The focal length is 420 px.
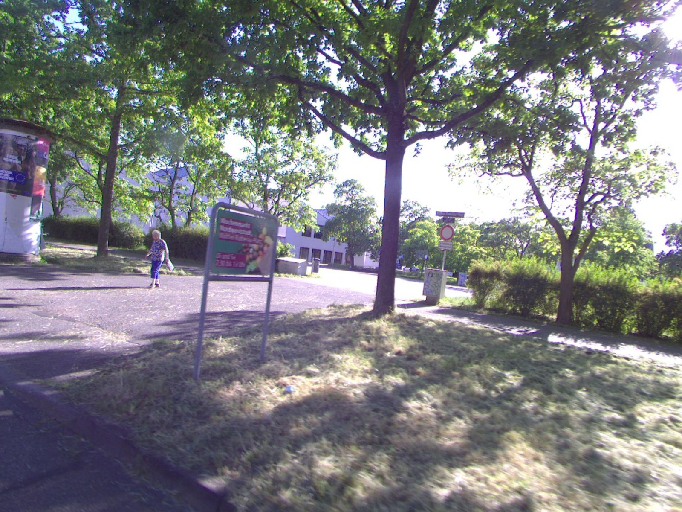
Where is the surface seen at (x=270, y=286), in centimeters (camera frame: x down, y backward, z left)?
(34, -482, 80)

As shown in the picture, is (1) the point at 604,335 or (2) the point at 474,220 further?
(2) the point at 474,220

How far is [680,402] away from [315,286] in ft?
46.2

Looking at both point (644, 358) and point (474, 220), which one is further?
point (474, 220)

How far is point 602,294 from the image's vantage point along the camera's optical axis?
13.6 m

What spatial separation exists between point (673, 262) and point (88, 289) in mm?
48016

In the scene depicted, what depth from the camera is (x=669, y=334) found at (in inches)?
512

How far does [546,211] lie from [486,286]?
10.9 ft

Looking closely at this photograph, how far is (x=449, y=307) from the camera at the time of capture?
15.0m

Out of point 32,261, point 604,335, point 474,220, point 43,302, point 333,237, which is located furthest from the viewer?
point 474,220

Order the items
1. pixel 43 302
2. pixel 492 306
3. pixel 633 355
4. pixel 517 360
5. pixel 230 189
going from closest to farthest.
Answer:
pixel 517 360 < pixel 43 302 < pixel 633 355 < pixel 492 306 < pixel 230 189

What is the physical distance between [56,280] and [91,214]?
1220 inches

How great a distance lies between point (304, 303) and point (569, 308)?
8731mm

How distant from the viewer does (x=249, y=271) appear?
450 cm

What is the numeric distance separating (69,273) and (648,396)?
46.9ft

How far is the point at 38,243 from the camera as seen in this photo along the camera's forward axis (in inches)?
543

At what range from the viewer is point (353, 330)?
7.37 meters

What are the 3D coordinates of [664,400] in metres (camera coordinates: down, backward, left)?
(1.78, -5.23, -4.15)

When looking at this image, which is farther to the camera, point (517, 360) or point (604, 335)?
point (604, 335)

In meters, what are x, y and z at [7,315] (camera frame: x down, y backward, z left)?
(0.92, -6.90, 5.34)

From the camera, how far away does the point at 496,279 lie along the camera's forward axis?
1557 cm

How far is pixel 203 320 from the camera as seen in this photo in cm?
801

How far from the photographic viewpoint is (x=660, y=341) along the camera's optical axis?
1168cm
